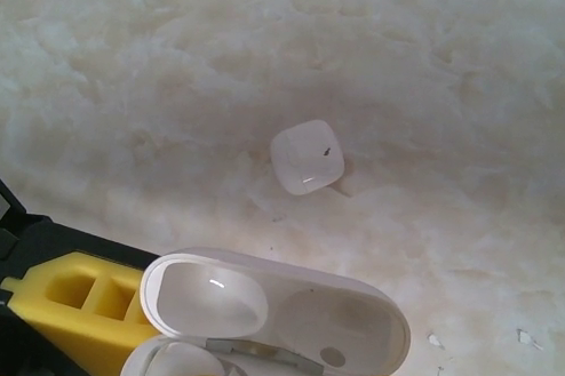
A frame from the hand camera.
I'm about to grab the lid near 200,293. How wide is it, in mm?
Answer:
19 mm.
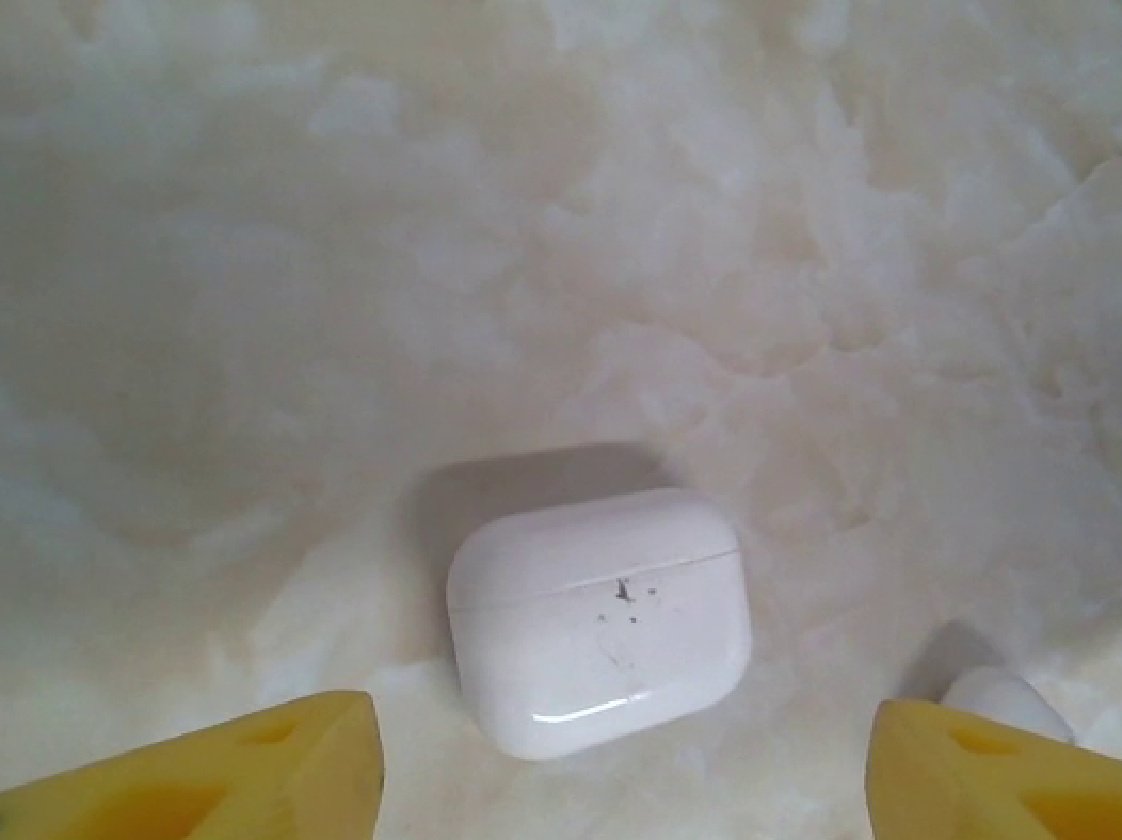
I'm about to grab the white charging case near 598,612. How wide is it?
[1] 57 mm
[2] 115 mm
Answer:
1
